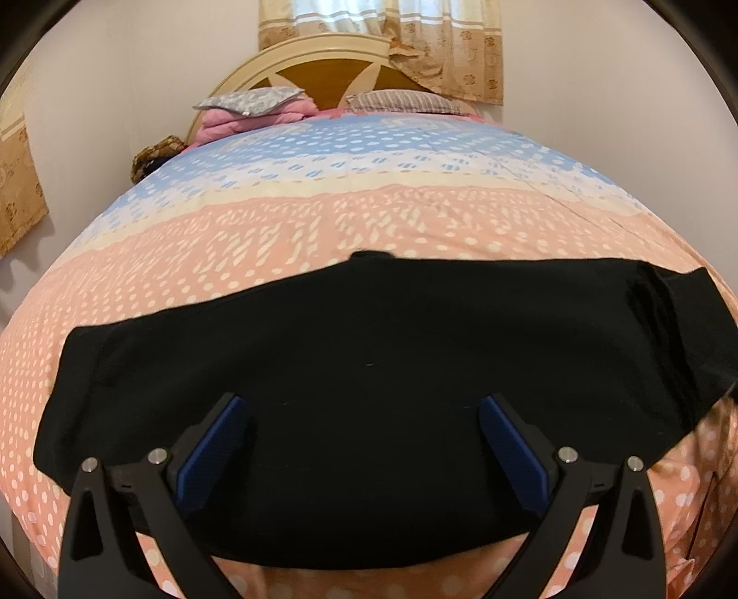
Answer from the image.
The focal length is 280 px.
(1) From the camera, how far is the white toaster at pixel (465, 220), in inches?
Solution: There isn't a white toaster in this view.
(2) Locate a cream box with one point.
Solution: I'd need a view that shows the cream box, and this one doesn't.
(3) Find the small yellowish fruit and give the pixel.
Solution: I can't spot any small yellowish fruit.
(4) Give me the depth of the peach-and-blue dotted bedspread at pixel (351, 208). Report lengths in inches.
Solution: Around 11.7 in.
